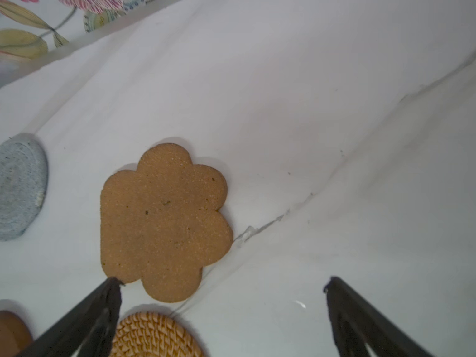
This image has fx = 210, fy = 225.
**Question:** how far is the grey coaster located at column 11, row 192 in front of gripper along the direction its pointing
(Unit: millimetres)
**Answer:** The grey coaster located at column 11, row 192 is 128 millimetres ahead.

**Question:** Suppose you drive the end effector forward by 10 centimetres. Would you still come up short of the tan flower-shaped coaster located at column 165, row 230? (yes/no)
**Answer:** No

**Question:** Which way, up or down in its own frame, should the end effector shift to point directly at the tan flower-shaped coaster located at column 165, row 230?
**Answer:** It's down.

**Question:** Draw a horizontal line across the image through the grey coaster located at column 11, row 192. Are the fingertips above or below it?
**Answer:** The fingertips appear below the grey coaster located at column 11, row 192 in the image.

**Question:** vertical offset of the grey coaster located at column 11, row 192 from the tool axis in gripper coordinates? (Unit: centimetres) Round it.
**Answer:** Go 3 centimetres down.

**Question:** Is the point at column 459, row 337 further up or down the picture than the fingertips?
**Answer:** The point at column 459, row 337 is further down in the picture.

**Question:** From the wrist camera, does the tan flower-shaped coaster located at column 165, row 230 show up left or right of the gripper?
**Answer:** left

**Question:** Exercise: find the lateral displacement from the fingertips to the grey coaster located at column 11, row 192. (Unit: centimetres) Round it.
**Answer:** That's 23 centimetres left.

